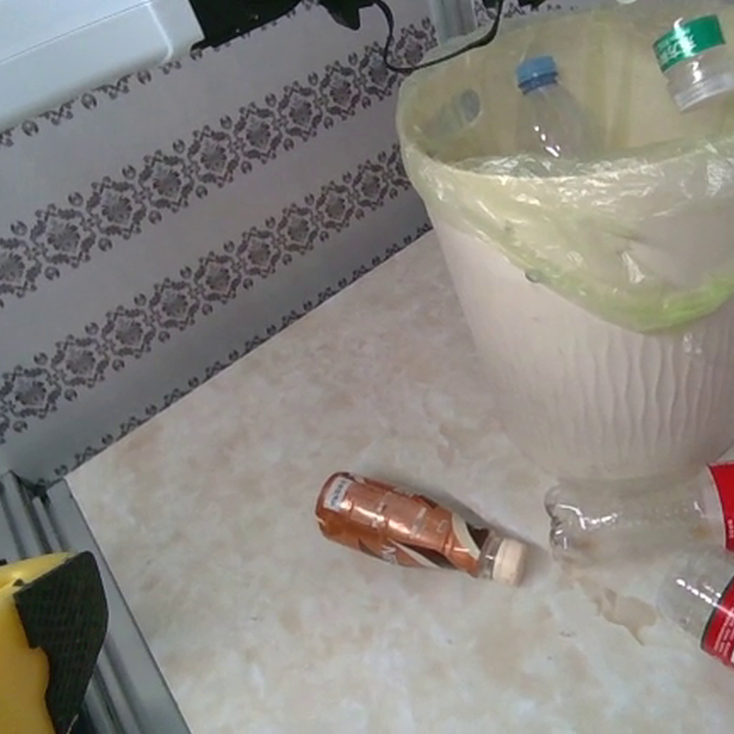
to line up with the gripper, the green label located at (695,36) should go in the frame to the left.
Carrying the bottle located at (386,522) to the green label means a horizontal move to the right in the frame.
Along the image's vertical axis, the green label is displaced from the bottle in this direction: up.
